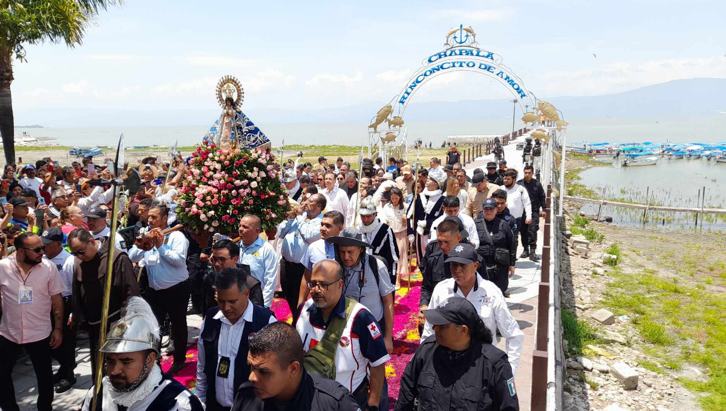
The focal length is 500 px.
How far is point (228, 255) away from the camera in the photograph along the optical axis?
4.62m

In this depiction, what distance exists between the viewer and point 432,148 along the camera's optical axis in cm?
6406

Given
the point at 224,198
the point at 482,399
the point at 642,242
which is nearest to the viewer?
the point at 482,399

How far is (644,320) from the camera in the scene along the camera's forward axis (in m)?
11.5

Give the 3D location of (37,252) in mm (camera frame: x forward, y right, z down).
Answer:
(4656, -3038, 439)

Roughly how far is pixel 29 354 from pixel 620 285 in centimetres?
1435

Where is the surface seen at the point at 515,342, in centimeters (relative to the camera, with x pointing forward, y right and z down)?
(393, 120, 108)

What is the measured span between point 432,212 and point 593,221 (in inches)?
770

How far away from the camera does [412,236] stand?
8656mm

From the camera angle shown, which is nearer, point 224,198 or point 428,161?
point 224,198

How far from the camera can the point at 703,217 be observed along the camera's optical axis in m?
25.0

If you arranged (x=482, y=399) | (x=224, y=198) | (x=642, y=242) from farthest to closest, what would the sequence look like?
(x=642, y=242) > (x=224, y=198) > (x=482, y=399)

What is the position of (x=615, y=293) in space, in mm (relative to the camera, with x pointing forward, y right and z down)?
(13633, 6901, 2394)

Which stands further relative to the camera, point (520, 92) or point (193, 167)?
point (520, 92)

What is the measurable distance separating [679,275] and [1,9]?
21196 mm

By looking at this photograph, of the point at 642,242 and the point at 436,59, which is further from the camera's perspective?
the point at 642,242

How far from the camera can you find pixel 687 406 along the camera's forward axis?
7867 mm

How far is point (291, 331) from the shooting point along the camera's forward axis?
2609 millimetres

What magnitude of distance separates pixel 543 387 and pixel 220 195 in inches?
142

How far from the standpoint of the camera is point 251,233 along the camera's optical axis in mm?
5164

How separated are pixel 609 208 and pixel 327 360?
2804 centimetres

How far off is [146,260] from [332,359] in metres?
2.95

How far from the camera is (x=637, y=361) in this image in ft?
30.8
